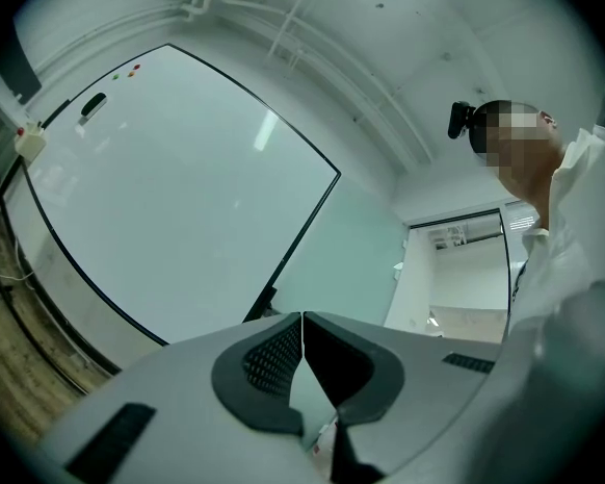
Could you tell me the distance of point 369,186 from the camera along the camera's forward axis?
1607mm

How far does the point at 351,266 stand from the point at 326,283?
0.245 meters

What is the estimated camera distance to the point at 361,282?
1.164 meters

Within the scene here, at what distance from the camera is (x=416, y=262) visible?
6.239 feet

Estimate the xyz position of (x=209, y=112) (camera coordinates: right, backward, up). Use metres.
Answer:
(-0.330, -0.409, 0.460)

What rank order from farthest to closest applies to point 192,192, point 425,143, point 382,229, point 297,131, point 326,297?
point 425,143
point 382,229
point 326,297
point 297,131
point 192,192

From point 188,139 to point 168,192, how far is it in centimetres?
18.8

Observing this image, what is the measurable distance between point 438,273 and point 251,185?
10.508 ft

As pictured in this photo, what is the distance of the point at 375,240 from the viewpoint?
124.8 centimetres

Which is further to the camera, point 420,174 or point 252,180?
point 420,174

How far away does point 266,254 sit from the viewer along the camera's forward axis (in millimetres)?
491

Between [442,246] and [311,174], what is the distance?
3018mm

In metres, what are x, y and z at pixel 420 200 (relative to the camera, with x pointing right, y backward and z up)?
(1.274, -1.438, 0.441)

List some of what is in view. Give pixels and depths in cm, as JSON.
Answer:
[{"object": "board", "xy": [172, 183], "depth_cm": 35.7}]

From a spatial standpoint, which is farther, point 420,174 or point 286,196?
point 420,174

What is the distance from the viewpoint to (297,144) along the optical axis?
1.890ft

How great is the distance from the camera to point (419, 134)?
1.437 m

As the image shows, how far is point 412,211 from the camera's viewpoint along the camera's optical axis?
1456 millimetres
